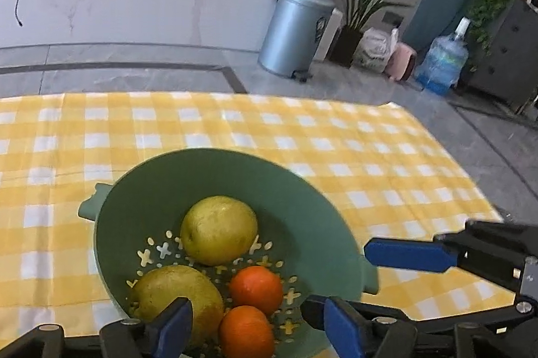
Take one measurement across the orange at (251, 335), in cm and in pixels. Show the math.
Physical size ≈ 3.9 cm
Edge pixels: (219, 340), (273, 332)
Apparent size = sqrt((273 - 219)^2 + (340 - 332)^2) = 55 px
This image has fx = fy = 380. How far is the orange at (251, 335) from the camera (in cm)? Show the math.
Depth = focal length * physical size / apparent size = 380 * 3.9 / 55 = 26.9 cm
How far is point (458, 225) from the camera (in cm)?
50.1
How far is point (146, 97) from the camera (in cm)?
48.8
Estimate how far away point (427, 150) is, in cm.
63.1
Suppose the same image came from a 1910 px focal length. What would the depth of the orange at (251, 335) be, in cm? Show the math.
Depth = focal length * physical size / apparent size = 1910 * 3.9 / 55 = 135.4 cm
